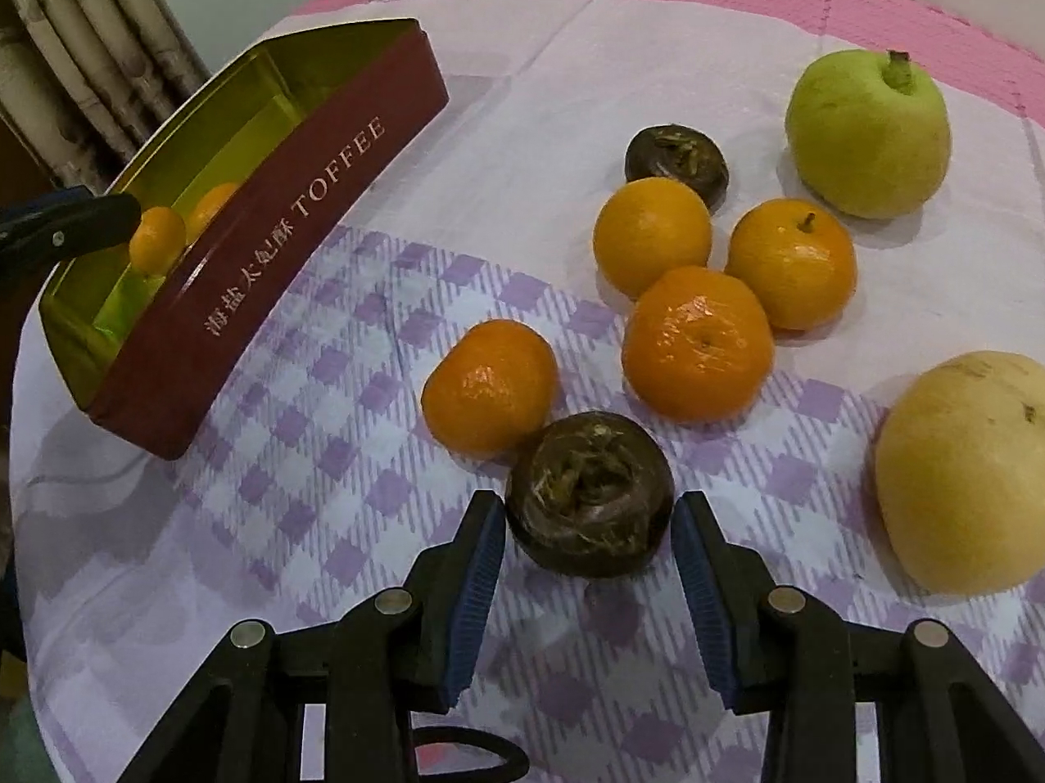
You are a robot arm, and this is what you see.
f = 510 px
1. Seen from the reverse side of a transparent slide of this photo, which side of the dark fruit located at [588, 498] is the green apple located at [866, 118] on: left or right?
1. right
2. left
2
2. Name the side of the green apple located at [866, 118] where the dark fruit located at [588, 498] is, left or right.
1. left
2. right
1
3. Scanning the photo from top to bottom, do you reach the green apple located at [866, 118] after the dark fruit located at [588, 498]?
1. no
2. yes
1
